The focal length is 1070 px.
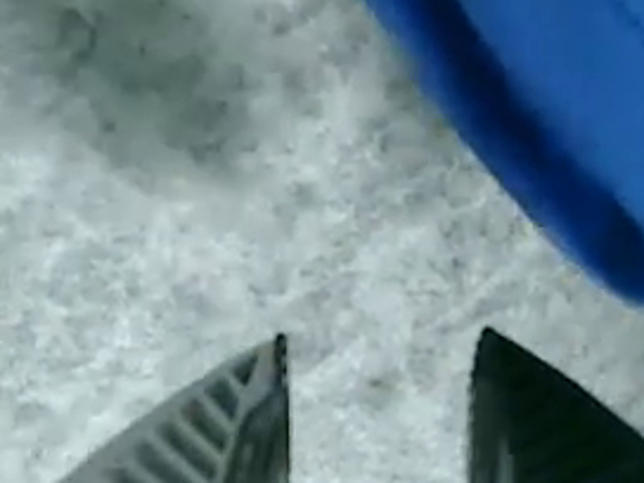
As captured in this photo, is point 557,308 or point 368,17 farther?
point 557,308

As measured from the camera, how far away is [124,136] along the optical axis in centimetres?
12.3

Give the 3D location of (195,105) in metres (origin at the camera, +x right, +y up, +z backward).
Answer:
(-0.014, 0.015, -0.122)

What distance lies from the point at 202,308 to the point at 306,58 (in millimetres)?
42

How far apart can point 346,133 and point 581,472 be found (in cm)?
5.0

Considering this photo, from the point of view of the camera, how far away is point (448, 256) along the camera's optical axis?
5.98 inches

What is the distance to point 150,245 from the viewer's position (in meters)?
0.136

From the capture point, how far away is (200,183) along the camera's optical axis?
0.131 m

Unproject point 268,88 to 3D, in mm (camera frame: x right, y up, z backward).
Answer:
(-6, 18, -123)

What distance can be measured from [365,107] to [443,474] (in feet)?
0.267

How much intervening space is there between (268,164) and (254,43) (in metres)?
0.018

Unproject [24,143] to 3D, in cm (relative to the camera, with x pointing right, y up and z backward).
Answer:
(-3.3, 1.1, -12.0)

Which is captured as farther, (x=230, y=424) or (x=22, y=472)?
(x=22, y=472)

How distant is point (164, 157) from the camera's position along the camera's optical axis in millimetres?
127

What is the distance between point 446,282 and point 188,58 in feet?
0.185

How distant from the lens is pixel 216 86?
12.1 cm

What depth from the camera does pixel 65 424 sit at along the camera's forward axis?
0.154 metres

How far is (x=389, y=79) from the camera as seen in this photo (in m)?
0.127

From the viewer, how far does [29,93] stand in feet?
0.380
